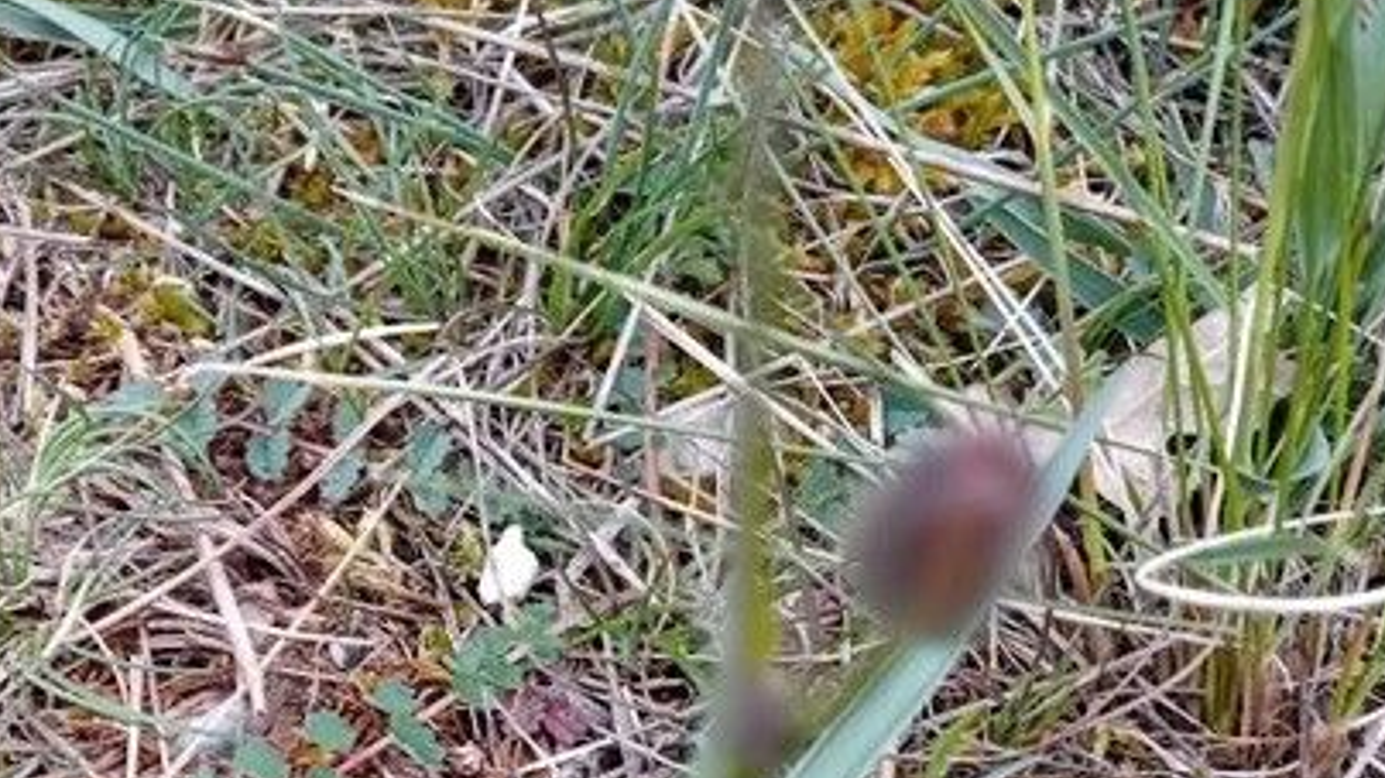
From the camera's viewpoint, the farther of the brown flower bud at (944, 529) and the surface at (385, 323) is the surface at (385, 323).
The distance between the lens and the surface at (1139, 772) is 49.0 centimetres.
The range from the camera to the surface at (1115, 327) is 53.4 centimetres.
In this image, the depth of the surface at (375, 399) is roughly 52.8 centimetres.
The estimated distance from the brown flower bud at (944, 529) to the surface at (385, 323) is 22.8 centimetres.
The distance from the surface at (375, 399) to the surface at (1115, 327) is 11.4 centimetres.
